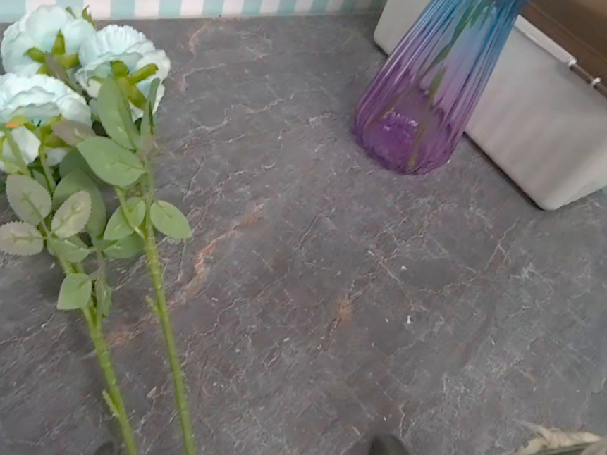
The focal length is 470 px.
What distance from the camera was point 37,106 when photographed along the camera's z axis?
0.297 metres

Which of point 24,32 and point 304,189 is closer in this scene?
point 24,32

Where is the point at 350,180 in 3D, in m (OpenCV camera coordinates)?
(0.043, -0.044, 0.466)

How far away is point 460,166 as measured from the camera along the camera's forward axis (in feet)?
1.804

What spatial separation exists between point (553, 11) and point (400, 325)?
0.334 m

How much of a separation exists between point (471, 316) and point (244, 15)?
1.518 ft

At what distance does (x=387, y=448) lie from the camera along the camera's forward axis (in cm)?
9.3

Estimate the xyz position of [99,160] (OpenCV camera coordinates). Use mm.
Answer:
(-127, -39, 278)

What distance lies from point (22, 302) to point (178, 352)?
0.102 metres

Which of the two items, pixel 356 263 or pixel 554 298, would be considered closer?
pixel 356 263

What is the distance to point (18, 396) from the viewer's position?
0.249 meters

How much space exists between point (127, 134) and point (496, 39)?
31.4cm

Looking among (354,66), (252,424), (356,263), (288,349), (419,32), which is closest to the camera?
(252,424)

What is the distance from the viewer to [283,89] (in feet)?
1.698

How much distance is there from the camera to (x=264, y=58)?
1.780ft

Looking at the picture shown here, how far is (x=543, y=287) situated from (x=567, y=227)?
0.356 ft

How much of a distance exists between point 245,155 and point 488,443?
0.282 metres

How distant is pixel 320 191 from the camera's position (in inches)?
17.35

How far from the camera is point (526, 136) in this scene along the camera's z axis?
531 millimetres

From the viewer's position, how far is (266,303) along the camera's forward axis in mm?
347

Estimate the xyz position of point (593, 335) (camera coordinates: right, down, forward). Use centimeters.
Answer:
(25.0, 8.7, 45.6)

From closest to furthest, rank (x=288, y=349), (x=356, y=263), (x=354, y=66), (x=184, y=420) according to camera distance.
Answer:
(x=184, y=420)
(x=288, y=349)
(x=356, y=263)
(x=354, y=66)
